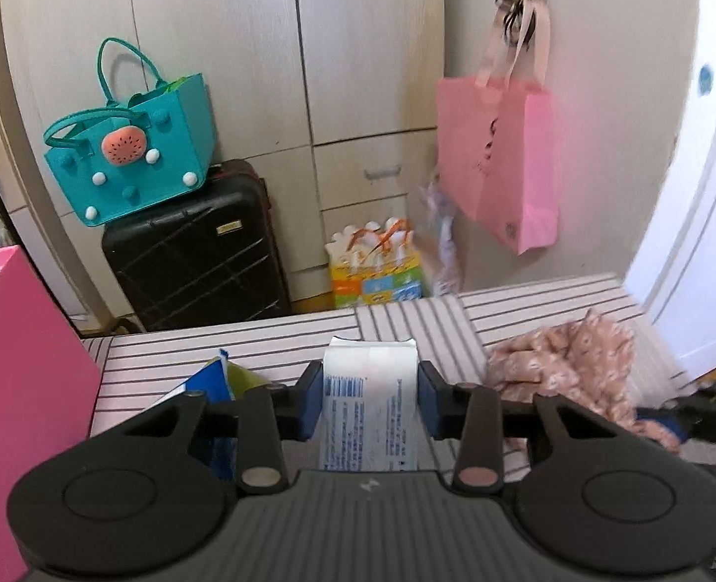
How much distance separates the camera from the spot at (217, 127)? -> 0.746 m
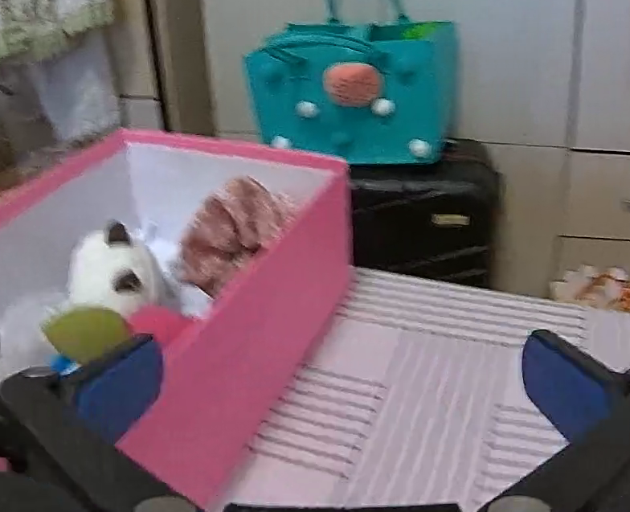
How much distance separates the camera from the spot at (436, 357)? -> 0.401 m
